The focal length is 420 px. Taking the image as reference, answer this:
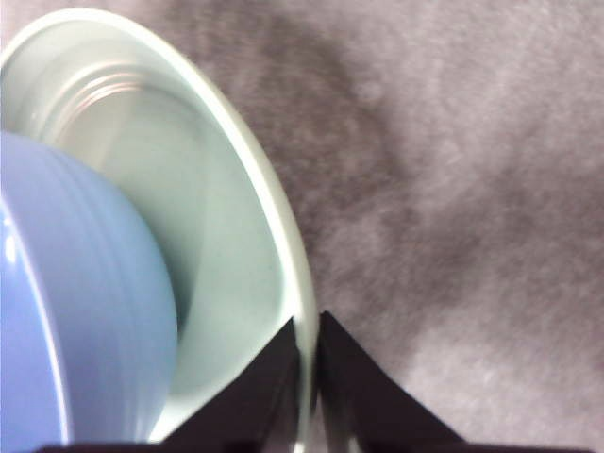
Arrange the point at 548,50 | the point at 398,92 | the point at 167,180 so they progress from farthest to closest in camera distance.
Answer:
the point at 167,180
the point at 398,92
the point at 548,50

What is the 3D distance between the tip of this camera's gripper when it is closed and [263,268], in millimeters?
23

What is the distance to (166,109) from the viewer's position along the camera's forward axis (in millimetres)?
139

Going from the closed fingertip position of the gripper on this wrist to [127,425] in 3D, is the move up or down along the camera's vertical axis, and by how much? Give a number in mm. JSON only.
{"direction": "down", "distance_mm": 20}

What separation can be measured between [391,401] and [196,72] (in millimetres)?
91

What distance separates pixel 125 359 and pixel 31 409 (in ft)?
0.312

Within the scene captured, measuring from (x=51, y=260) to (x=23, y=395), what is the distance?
11.0 cm

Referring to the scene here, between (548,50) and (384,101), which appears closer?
(548,50)

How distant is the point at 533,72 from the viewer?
10.5 cm

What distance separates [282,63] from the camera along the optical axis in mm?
140

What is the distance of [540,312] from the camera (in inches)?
4.35

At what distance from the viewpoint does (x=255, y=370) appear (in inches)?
3.49

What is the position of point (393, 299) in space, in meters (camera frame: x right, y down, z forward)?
(0.026, 0.023, 0.131)

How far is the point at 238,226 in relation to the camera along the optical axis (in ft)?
0.427

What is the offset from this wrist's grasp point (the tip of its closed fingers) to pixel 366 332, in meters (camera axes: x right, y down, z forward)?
(0.017, 0.005, 0.014)

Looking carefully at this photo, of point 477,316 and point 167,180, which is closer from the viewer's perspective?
point 477,316

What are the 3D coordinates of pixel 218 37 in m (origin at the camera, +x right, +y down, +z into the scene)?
(-0.033, -0.067, 0.153)

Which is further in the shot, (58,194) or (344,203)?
(344,203)

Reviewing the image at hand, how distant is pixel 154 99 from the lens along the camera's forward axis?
0.463ft

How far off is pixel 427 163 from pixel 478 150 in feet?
0.046

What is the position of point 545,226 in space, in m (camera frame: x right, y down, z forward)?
(0.059, 0.000, 0.108)

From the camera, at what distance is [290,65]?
0.138 meters

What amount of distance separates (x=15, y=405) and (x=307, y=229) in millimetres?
135

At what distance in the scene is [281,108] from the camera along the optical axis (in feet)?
0.466

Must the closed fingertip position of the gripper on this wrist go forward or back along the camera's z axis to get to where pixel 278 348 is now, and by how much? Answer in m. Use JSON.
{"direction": "back", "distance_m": 0.026}

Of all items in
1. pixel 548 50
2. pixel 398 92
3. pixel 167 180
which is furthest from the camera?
pixel 167 180

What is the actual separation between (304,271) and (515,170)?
6.0cm
